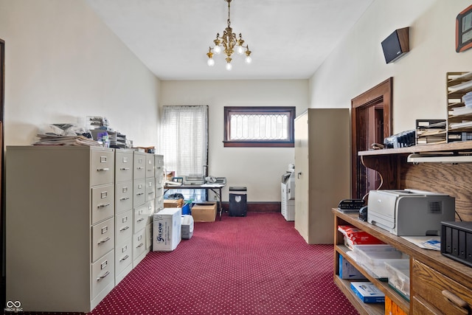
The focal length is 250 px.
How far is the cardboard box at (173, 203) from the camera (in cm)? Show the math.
Opposite edges: (163, 203), (183, 203)
Physical size ≈ 34.1 cm
Apparent size = 183 - 163 = 20 px
Depth = focal length · physical size / apparent size = 250 · 34.1 / 20 = 426.2 cm
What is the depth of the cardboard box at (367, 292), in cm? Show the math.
Opposite edges: (352, 292), (382, 292)
Physical size ≈ 22.2 cm
Apparent size = 382 - 352 = 30 px
Depth = focal length · physical size / apparent size = 250 · 22.2 / 30 = 185.0 cm
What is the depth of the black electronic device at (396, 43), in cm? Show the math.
Opposite edges: (408, 26), (386, 63)
Physical size ≈ 38.1 cm
Apparent size = √((408 - 386)² + (63 - 26)²) = 43 px
Depth = focal length · physical size / apparent size = 250 · 38.1 / 43 = 221.5 cm
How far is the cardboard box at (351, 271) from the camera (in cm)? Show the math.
Opposite edges: (338, 254), (366, 280)
Physical size ≈ 33.0 cm
Apparent size = √((366 - 338)² + (280 - 254)²) = 38 px
Depth = focal length · physical size / apparent size = 250 · 33.0 / 38 = 217.1 cm
